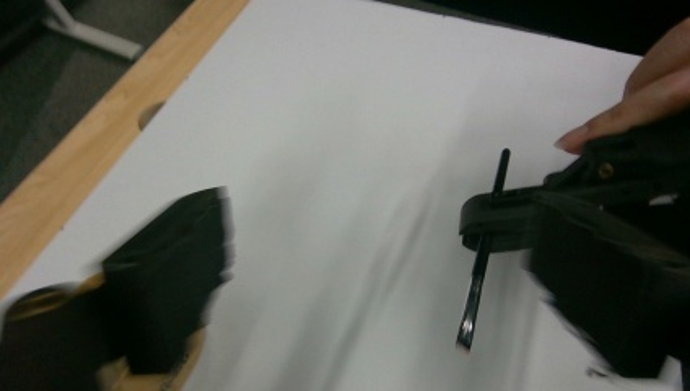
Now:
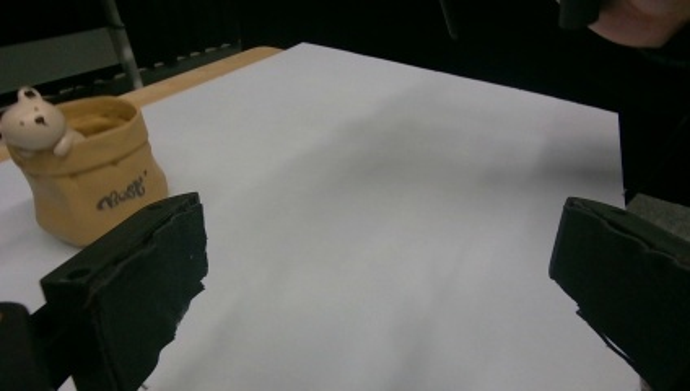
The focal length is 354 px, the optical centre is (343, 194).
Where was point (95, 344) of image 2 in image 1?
on the gripper
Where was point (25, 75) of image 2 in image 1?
out of view
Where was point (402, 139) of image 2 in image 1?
[429, 165]
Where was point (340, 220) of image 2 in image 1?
[393, 319]
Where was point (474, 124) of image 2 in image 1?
[503, 118]
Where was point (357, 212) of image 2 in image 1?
[407, 303]
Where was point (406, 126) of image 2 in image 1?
[428, 138]
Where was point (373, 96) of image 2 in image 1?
[379, 87]
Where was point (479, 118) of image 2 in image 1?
[507, 105]
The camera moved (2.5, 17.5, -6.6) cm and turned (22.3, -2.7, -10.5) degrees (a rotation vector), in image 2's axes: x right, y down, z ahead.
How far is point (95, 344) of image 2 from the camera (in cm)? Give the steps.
Same point in image 1: it moves with the camera, so can't triangulate
Depth ≈ 5.4 cm
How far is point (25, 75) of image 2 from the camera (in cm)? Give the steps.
Same point in image 1: out of view, so can't triangulate
Depth ≈ 128.4 cm
